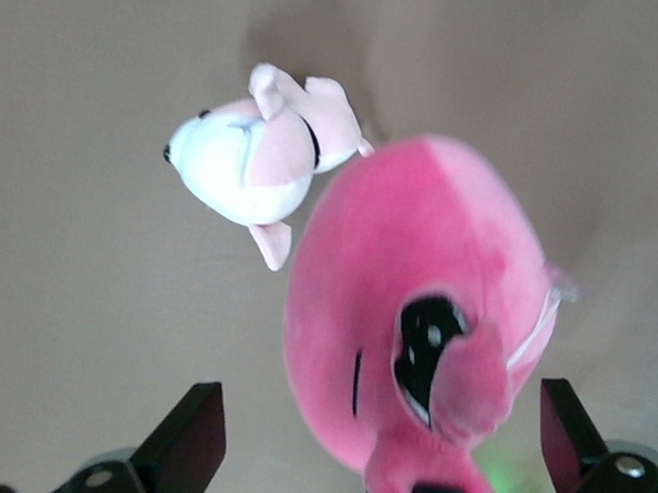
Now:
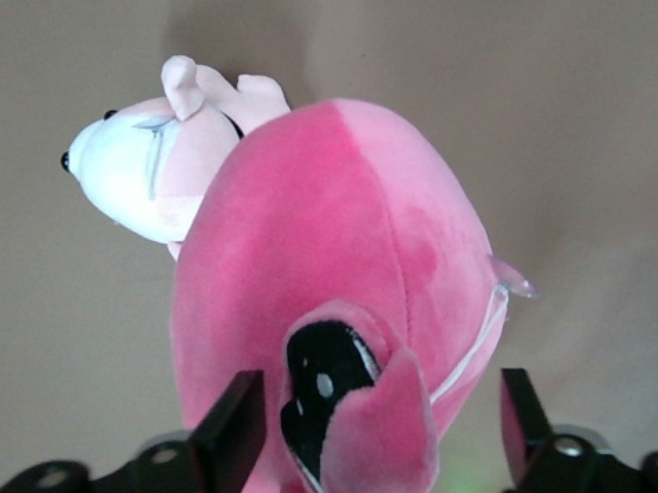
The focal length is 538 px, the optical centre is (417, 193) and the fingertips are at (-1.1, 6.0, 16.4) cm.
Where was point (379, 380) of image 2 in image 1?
[473, 334]
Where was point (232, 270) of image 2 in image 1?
[348, 264]
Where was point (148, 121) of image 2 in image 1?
[239, 120]
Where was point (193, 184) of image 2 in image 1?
[275, 175]
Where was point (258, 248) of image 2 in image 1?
[369, 248]
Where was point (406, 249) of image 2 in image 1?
[483, 253]
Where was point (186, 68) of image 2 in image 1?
[272, 76]
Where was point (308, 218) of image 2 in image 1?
[408, 226]
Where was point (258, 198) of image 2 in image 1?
[368, 211]
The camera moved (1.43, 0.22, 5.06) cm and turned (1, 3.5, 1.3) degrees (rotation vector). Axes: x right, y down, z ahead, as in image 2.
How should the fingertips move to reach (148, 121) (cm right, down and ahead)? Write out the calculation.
Match in image 1: (239, 120)
Lens distortion: small
Corrected for the turn = (239, 120) rotated by (-1, -3.5, -1.3) degrees = (201, 133)
Shift in x = 201 - 148 = 53 px
Pixels from centre = 201 - 417 = -216 px
Depth = (focal length * move right - pixels from centre * move ahead) / shift = (538 * 1.43 - (-216) * 5.06) / 53 = (769.34 - (-1092.96)) / 53 = 1862.3 / 53 = 35.1 cm
Right of the camera ≈ -17.7 cm
Down from the camera ≈ -4.8 cm
Offset = (right, down, depth) - fingertips = (-17.7, -4.8, 35.1) - (-1.1, 6.0, 16.4) = (-16.6, -10.8, 18.7) cm
Between the fingers? no
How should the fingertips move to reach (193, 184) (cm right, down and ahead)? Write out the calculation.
Match in image 1: (275, 175)
Lens distortion: small
Corrected for the turn = (275, 175) rotated by (-1, -3.5, -1.3) degrees = (239, 188)
Shift in x = 239 - 193 = 46 px
Pixels from centre = 239 - 417 = -178 px
Depth = (focal length * move right - pixels from centre * move ahead) / shift = (538 * 1.43 - (-178) * 5.06) / 46 = (769.34 - (-900.68)) / 46 = 1670.02 / 46 = 36.3 cm
Right of the camera = (x - centre x) * depth / focal length = (193 - 417) * 36.3 / 538 = -15.1 cm
Down from the camera = (y - centre y) * depth / focal length = (184 - 193) * 36.3 / 538 = -0.6 cm
Offset = (right, down, depth) - fingertips = (-15.1, -0.6, 36.3) - (-1.1, 6.0, 16.4) = (-14.0, -6.6, 19.9) cm
Between the fingers? no
